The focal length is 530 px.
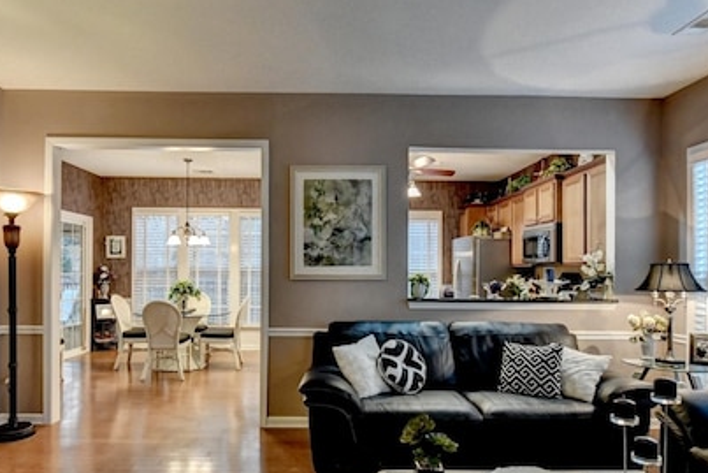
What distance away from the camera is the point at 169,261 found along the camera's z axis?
817 centimetres

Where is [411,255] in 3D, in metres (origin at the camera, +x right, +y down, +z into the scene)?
(0.90, 0.32, 8.23)

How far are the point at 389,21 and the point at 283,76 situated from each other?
1.15m

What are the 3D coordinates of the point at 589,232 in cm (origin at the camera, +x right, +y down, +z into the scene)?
(219, -2, 498)

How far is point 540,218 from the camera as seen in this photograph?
6.18 m

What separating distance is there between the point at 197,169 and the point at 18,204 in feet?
12.0

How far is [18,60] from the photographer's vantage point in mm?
3804

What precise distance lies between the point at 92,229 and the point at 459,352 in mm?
6172

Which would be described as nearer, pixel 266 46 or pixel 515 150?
pixel 266 46

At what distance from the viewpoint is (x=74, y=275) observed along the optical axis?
7528 millimetres

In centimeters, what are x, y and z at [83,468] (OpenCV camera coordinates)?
(-173, 149, 331)

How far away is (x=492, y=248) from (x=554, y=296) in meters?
2.44

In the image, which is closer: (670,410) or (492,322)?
(670,410)

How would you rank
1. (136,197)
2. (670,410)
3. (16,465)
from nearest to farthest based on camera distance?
(670,410), (16,465), (136,197)

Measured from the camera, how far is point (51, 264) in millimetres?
4330

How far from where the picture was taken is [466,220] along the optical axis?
8.12m

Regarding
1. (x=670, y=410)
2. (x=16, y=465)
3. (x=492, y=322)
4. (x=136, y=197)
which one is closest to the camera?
(x=670, y=410)

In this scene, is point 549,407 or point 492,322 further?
point 492,322

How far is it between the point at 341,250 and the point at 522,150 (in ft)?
5.67

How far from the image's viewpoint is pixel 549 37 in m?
3.38

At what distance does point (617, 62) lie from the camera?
3773mm

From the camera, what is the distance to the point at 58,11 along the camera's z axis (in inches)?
122

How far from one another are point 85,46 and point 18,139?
136 centimetres
